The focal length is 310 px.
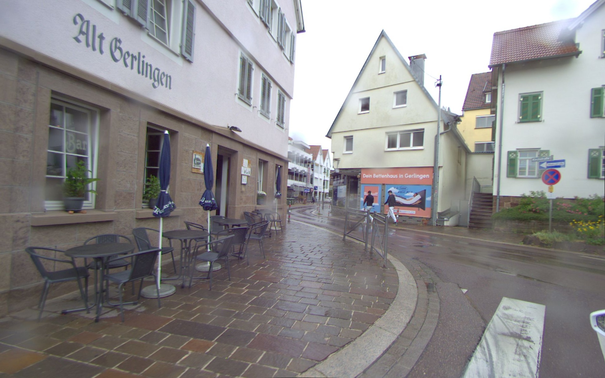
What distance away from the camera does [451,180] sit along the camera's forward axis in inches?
838

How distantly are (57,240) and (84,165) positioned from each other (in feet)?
3.78

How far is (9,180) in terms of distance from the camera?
3445 millimetres

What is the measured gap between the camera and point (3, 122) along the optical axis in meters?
3.33

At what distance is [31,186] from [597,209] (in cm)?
1688

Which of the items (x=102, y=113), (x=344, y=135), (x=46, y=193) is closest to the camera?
(x=46, y=193)

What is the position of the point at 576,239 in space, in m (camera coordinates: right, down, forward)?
(8.81, 1.52, 10.06)

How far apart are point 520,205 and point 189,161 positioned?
1441cm

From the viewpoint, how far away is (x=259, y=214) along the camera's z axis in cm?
1024

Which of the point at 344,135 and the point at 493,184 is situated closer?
the point at 493,184

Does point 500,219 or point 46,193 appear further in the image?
point 500,219

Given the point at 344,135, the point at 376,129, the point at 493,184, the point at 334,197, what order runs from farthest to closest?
the point at 334,197
the point at 344,135
the point at 376,129
the point at 493,184

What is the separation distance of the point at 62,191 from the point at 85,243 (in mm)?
768

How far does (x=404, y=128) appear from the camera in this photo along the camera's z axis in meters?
18.9

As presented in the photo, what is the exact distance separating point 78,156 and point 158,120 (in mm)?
1405

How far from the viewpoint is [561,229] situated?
12735 millimetres

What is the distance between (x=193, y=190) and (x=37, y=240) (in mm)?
3191

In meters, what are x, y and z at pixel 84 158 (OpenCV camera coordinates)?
(-3.26, -0.47, 4.60)

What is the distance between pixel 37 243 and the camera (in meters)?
3.70

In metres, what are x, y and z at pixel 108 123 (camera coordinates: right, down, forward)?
(-2.93, -0.97, 4.63)

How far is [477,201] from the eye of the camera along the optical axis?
17039mm

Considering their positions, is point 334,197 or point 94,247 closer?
point 94,247

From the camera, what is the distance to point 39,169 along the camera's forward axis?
371cm
